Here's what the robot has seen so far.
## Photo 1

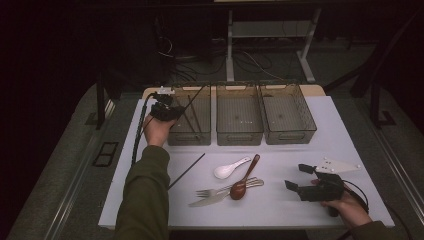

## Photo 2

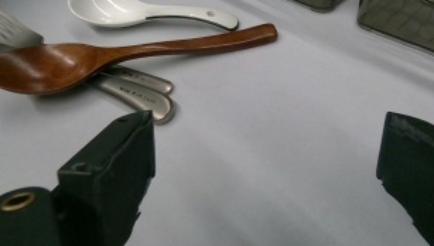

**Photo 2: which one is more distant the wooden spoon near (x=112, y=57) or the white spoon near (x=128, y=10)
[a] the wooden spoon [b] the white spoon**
b

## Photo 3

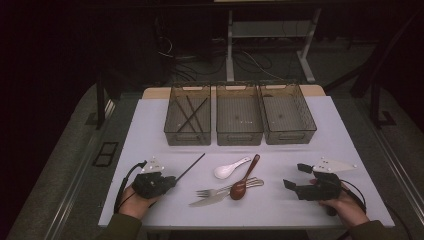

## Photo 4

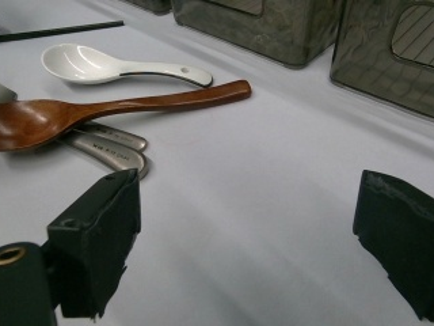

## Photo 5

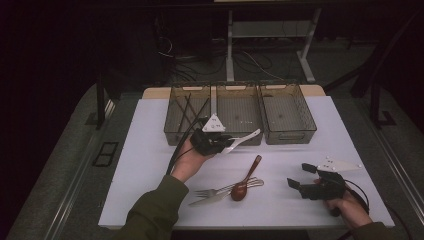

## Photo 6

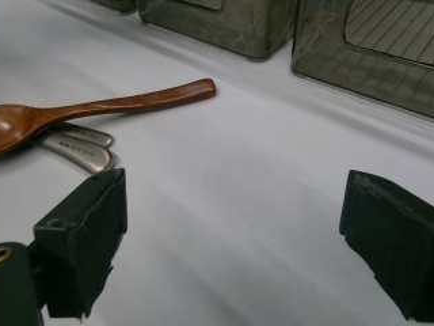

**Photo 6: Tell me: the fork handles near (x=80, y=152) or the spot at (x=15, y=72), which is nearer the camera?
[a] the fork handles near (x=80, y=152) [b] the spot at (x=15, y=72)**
a

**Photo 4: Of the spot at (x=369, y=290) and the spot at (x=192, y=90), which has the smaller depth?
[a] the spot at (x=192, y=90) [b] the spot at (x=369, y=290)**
b

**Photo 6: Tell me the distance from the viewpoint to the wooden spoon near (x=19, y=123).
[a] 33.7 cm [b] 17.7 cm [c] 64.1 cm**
b

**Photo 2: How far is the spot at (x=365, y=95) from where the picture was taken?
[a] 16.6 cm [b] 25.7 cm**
a

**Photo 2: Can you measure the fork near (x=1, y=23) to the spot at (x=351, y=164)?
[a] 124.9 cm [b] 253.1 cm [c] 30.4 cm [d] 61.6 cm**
c

